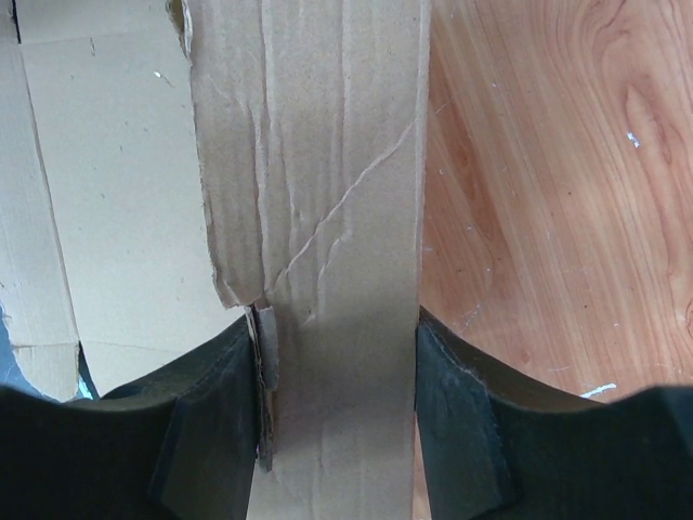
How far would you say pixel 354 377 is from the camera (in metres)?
0.117

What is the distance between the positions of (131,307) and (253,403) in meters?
0.262

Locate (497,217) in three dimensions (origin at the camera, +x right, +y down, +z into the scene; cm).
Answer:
(9.5, -2.5, 25.8)

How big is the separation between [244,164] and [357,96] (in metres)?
0.032

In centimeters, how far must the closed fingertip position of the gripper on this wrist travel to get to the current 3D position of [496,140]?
16.3

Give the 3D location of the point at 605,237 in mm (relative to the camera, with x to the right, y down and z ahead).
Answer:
(153, -11, 244)

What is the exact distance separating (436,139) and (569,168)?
7.7 centimetres

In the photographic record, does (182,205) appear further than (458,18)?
Yes

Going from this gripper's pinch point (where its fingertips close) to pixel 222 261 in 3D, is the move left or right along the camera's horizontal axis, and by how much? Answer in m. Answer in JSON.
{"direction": "left", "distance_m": 0.025}

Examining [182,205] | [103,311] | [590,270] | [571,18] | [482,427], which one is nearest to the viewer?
[482,427]

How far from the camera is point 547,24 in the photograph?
22.5cm

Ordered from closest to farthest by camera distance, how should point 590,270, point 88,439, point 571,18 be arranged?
point 88,439
point 571,18
point 590,270

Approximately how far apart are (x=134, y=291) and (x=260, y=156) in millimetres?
272

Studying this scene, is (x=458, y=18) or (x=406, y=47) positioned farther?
(x=458, y=18)

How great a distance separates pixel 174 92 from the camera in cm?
28.4

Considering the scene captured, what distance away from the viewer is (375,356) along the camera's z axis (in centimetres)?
11.6

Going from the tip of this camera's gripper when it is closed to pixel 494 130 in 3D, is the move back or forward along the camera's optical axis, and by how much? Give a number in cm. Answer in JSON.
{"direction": "forward", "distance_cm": 9.7}

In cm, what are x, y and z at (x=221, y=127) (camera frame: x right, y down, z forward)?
(-2.9, -3.1, 10.1)

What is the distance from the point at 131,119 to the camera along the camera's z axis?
29.3 cm

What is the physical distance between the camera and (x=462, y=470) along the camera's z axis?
79mm

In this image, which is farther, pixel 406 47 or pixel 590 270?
pixel 590 270

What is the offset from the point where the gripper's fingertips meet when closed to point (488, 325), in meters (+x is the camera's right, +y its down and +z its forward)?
(0.102, 0.025, 0.128)

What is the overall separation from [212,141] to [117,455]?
7.3 cm

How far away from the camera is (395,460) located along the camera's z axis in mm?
122

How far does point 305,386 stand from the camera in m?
0.116

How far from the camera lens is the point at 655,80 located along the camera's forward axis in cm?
21.8

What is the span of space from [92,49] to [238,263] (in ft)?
0.888
